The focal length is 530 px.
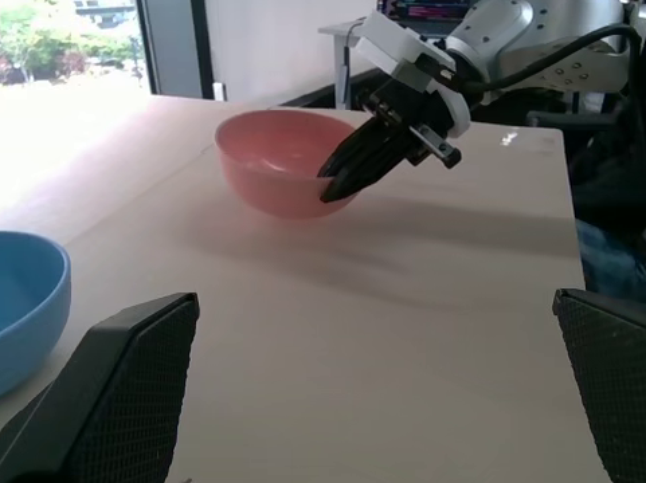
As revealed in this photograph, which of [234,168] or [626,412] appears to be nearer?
[626,412]

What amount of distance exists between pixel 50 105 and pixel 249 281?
1.976ft

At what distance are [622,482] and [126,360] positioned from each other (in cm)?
7.5

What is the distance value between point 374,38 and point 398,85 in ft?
0.12

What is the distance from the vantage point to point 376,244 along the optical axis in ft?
1.31

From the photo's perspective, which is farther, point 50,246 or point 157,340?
point 50,246

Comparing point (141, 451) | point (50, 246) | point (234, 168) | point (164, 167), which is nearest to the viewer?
point (141, 451)

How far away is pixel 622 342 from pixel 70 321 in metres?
0.32

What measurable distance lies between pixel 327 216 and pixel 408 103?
4.79 inches

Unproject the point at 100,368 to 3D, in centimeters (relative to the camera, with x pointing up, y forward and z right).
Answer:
(-1.7, 6.9, -2.9)

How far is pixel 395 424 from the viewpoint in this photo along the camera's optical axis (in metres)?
0.25

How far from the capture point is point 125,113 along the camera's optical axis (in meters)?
0.75

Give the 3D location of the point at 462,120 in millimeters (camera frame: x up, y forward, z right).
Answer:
(84, 367, 96)

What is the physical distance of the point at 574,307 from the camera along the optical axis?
94mm

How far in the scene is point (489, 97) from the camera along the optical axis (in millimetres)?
365

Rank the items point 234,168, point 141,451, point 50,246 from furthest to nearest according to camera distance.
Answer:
point 234,168 → point 50,246 → point 141,451

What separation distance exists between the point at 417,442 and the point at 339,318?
0.331 feet

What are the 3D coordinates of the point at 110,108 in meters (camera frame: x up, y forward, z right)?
(0.195, 0.778, -0.308)

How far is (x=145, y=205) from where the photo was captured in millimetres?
475

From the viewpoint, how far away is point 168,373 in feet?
0.28

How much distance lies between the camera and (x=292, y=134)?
1.674 feet

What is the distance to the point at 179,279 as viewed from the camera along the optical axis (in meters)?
0.37
